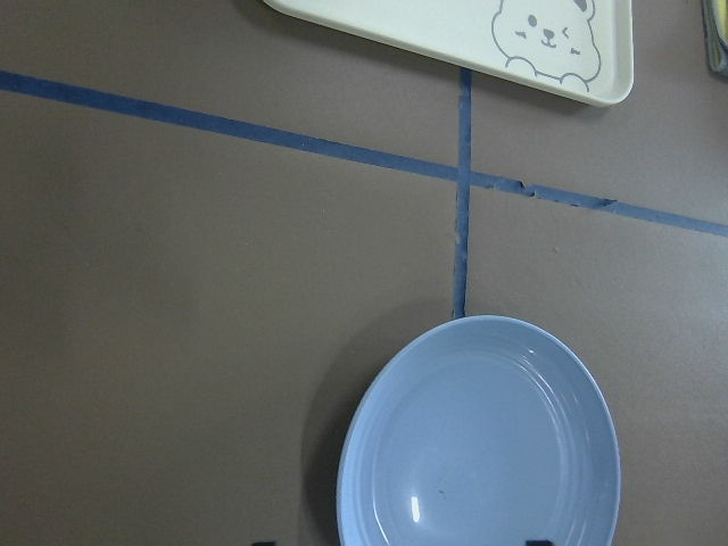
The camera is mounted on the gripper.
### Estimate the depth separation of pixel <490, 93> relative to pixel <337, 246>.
2 in behind.

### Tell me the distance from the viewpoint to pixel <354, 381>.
Approximately 13 in.

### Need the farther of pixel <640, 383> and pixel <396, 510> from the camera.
Looks like pixel <640, 383>.

